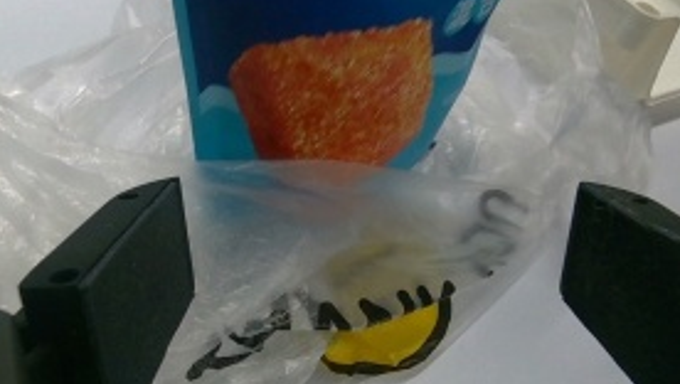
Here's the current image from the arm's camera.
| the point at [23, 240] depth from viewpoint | 12.8 cm. |
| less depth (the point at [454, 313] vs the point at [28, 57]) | The point at [454, 313]. |
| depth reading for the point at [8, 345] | 6.4 cm. |
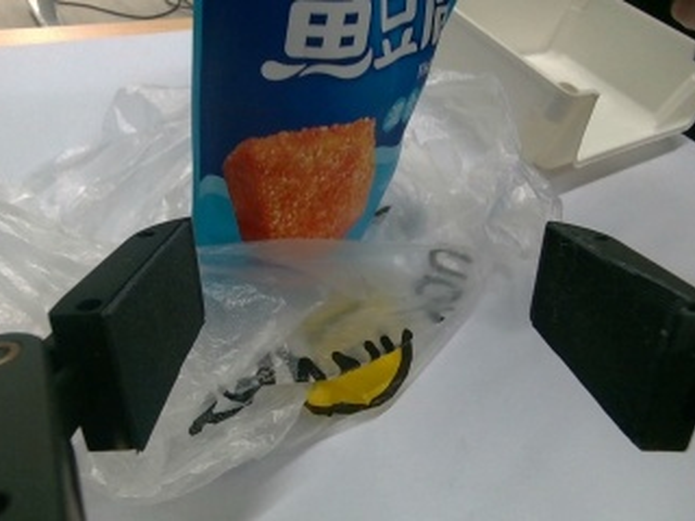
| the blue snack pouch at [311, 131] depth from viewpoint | 18.2 cm. |
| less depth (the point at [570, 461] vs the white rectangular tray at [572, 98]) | The point at [570, 461]. |
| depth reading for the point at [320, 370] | 19.3 cm. |
